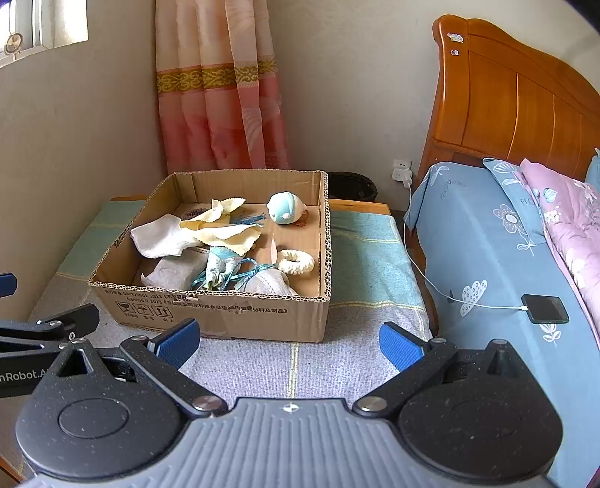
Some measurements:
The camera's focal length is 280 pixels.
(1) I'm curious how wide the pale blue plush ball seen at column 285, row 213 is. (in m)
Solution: 0.051 metres
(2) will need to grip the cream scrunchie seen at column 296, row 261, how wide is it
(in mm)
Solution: 45 millimetres
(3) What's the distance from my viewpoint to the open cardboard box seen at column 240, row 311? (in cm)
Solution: 25.3 centimetres
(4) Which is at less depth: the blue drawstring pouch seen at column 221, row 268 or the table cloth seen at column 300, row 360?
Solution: the table cloth
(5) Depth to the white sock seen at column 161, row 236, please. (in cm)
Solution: 37.2 centimetres
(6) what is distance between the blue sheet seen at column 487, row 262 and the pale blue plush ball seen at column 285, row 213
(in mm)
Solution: 546 millimetres
